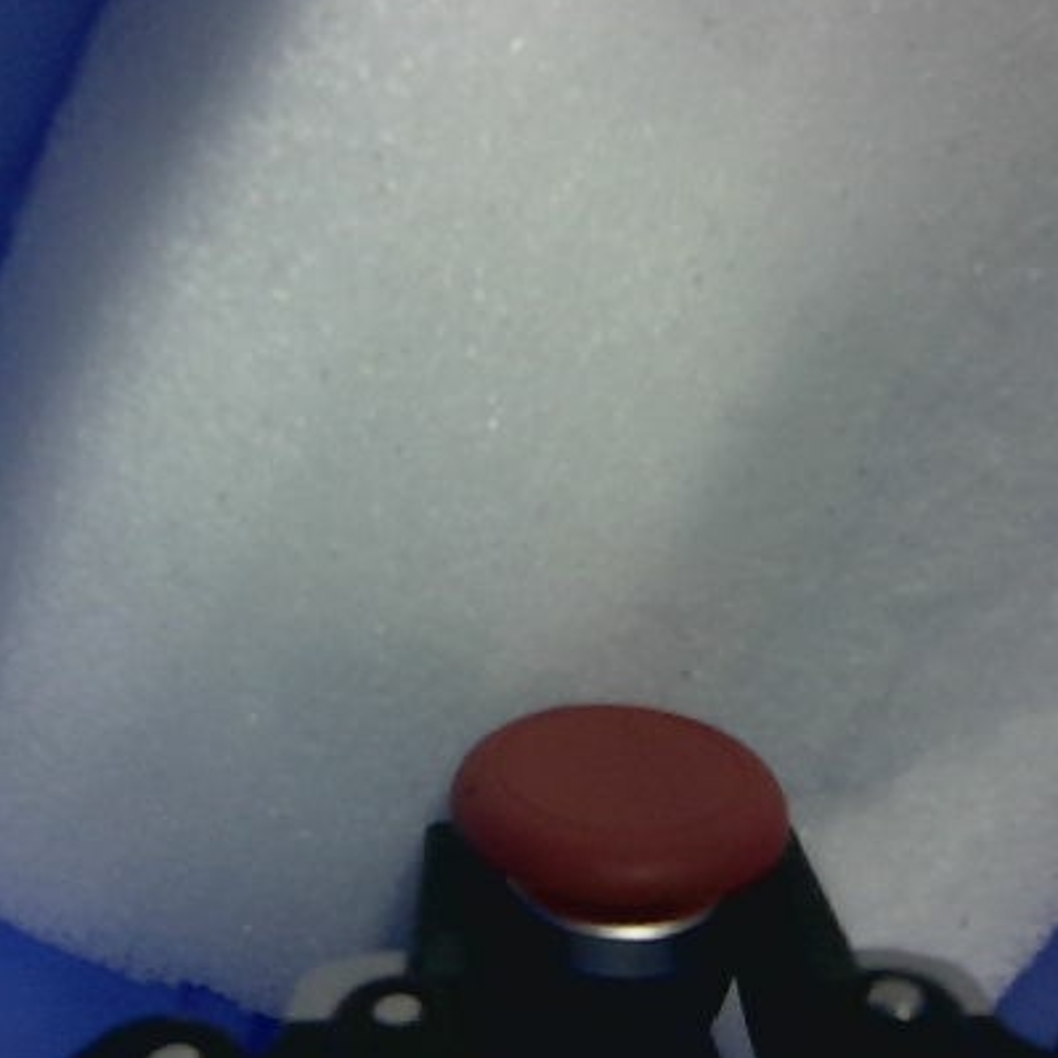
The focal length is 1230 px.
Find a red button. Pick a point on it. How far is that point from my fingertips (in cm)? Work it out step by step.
Where the fingertips would meet: pixel (609, 904), depth: about 16.0 cm
Red button: pixel (627, 815), depth: about 14.1 cm
Forward = object depth - fingertip depth = 14.1 - 16.0 = -1.9 cm
Right of the fingertips: about 0.1 cm
Down from the fingertips: about -1.7 cm
Distance = sqrt(forward^2 + right^2 + down^2) = sqrt((-1.9)^2 + 0.1^2 + (-1.7)^2) = 2.6 cm
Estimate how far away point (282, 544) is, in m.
0.155
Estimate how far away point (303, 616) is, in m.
0.158
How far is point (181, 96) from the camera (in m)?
0.139
